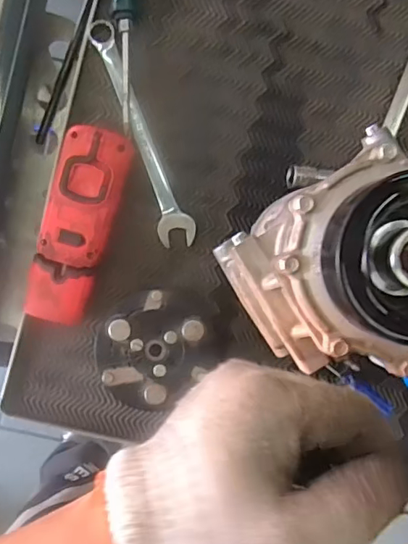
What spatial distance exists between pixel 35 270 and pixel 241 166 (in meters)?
0.200

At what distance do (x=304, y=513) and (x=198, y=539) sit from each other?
0.045 meters

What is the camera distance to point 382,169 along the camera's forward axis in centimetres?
31.9

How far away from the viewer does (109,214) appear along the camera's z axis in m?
0.424

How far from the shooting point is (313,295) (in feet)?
1.042

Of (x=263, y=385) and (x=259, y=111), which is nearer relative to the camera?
(x=263, y=385)

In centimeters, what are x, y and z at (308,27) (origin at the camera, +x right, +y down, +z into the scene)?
(9.0, -21.1, 46.0)

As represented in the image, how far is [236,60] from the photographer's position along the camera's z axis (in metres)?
0.451

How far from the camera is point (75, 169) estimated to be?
41.8 cm

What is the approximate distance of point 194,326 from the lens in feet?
1.432

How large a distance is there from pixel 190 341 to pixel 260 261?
0.119m

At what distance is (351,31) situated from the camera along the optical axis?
18.36 inches

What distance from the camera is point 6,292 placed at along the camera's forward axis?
530mm

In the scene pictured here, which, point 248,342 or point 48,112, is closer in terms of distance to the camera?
point 248,342

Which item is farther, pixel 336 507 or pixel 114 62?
pixel 114 62

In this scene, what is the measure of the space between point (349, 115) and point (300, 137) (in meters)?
0.048

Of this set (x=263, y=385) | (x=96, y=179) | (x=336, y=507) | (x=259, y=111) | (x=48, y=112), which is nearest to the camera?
(x=336, y=507)

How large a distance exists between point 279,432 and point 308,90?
1.111ft

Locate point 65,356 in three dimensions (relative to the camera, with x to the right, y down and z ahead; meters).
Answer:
(-0.121, 0.074, 0.448)

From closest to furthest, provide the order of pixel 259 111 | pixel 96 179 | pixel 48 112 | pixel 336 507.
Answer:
pixel 336 507
pixel 96 179
pixel 259 111
pixel 48 112

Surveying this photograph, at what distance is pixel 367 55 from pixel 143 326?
30.7 cm

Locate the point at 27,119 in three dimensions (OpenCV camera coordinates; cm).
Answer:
(-18.0, -15.5, 51.9)

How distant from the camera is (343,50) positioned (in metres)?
0.466
